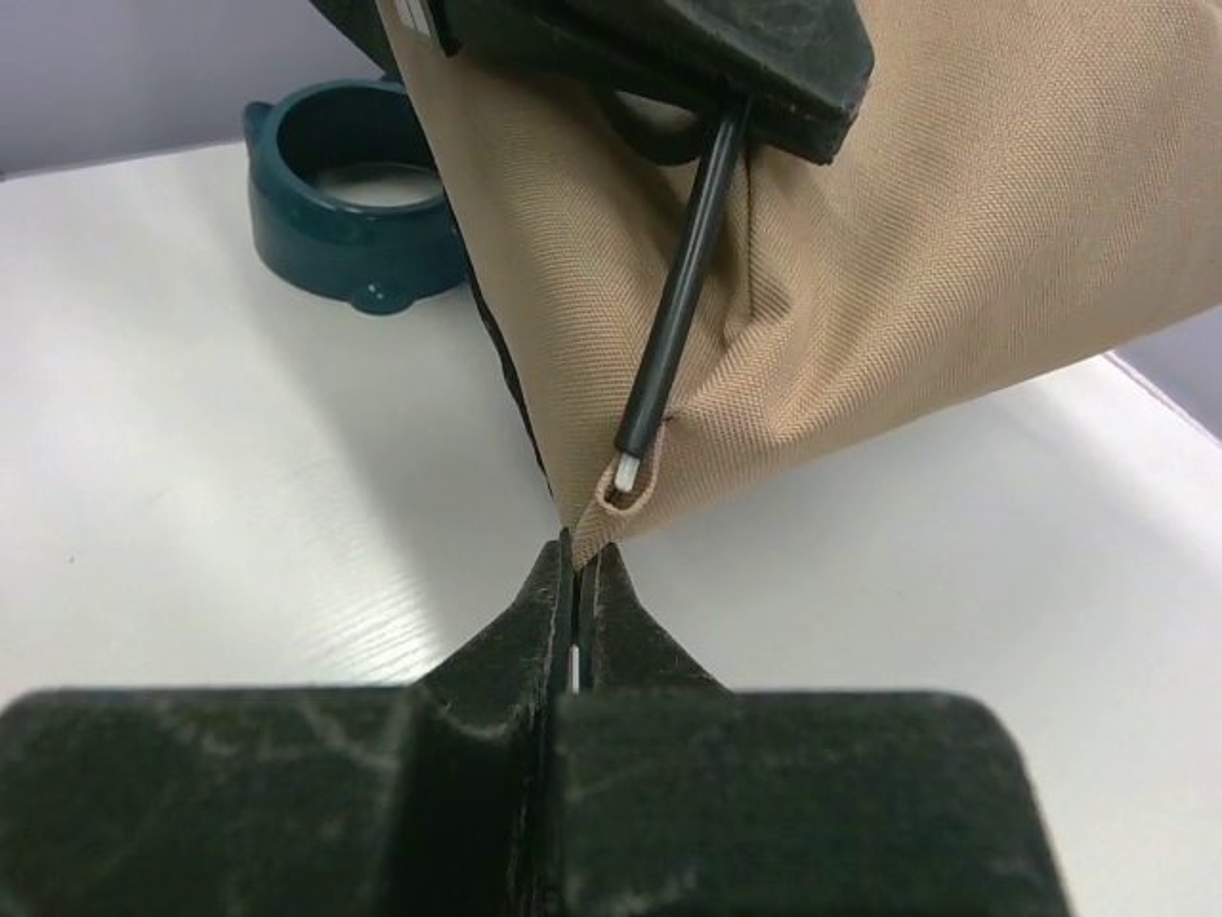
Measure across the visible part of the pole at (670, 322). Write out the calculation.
Real size ≈ 6.8 cm
Edge pixels: (619, 491), (735, 113)
Size in the image = √((735 − 619)² + (491 − 113)²) = 395 px
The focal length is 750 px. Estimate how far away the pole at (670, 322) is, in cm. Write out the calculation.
Depth = focal length × real size ÷ size in the image = 750 × 6.8 ÷ 395 = 12.9 cm
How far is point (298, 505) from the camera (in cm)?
37.3
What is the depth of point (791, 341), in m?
0.135
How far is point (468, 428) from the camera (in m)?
0.421
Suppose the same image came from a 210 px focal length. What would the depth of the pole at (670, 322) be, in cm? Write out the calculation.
Depth = focal length × real size ÷ size in the image = 210 × 6.8 ÷ 395 = 3.6 cm
